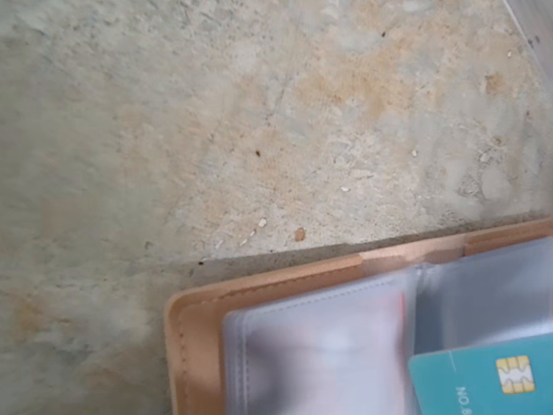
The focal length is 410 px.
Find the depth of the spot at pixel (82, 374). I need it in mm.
99 mm.
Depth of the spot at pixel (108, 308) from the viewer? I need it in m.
0.100 m.
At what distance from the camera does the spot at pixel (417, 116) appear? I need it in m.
0.131 m.
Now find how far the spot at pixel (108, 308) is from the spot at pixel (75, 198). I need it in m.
0.025 m.
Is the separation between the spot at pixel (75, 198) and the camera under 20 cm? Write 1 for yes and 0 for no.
1
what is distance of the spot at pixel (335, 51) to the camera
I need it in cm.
11.7 cm.
